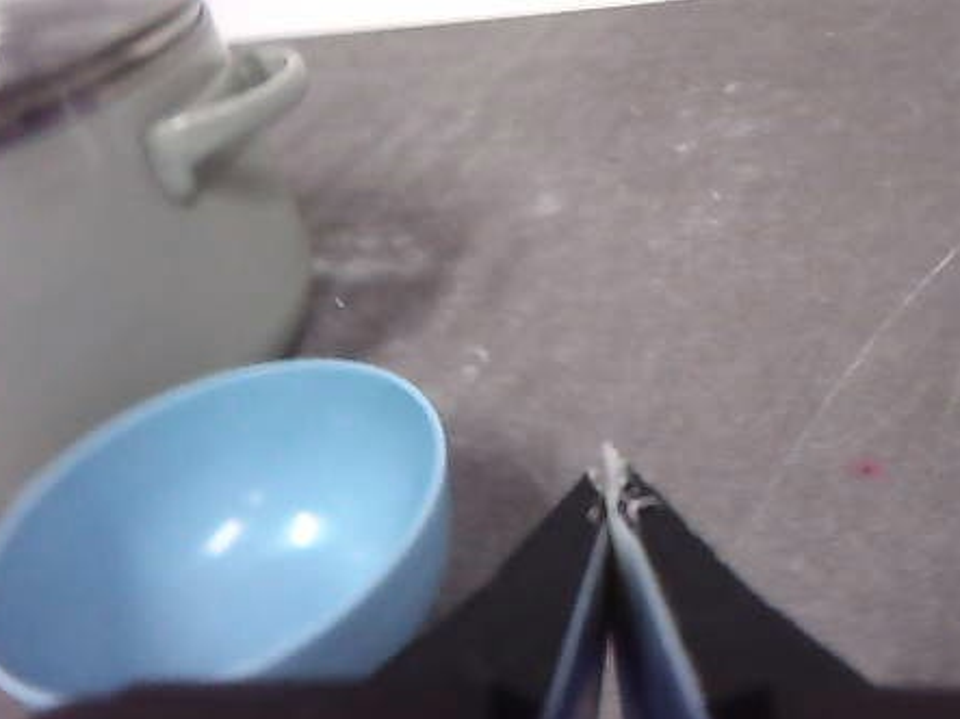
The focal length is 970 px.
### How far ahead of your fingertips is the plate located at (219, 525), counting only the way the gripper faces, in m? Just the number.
0.139

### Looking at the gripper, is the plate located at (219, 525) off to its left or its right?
left

